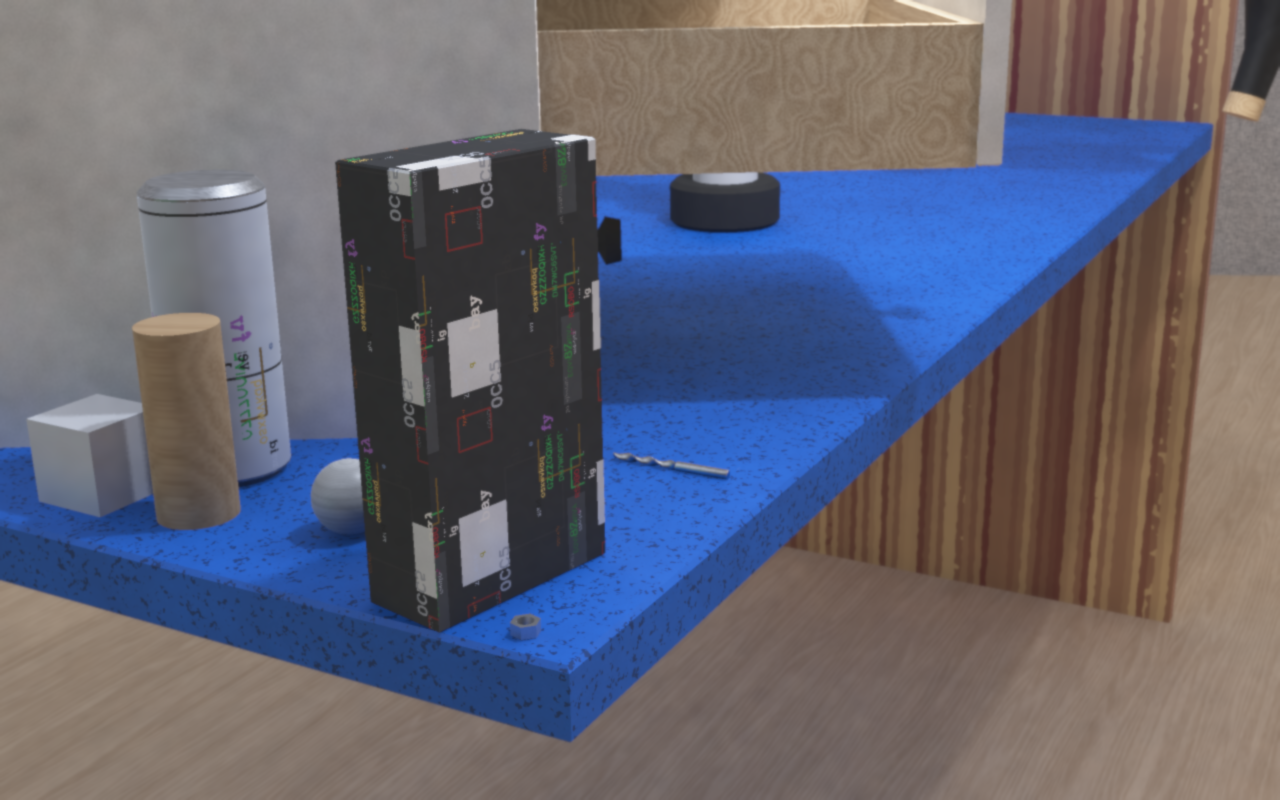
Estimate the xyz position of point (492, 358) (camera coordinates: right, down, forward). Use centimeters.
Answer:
(-5.1, -1.4, 52.0)

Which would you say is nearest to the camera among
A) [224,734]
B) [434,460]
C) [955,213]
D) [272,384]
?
[434,460]

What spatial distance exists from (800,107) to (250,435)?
0.296m

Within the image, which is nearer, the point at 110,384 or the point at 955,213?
the point at 110,384

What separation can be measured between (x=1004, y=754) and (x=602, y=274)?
0.806 metres

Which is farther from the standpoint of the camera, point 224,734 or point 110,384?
point 224,734

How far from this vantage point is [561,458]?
0.558 m

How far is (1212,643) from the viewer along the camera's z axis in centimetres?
177.6

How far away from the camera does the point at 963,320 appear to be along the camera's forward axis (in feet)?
2.962

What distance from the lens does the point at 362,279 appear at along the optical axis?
50.6cm

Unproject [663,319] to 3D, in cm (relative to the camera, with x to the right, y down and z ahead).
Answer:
(1.4, -4.9, 91.5)

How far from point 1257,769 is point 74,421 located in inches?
50.93

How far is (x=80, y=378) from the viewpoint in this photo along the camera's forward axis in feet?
2.321

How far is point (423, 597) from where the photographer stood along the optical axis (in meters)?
0.529

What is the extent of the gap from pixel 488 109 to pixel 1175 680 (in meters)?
1.303

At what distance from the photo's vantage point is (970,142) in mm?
717

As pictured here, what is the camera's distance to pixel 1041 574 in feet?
6.196
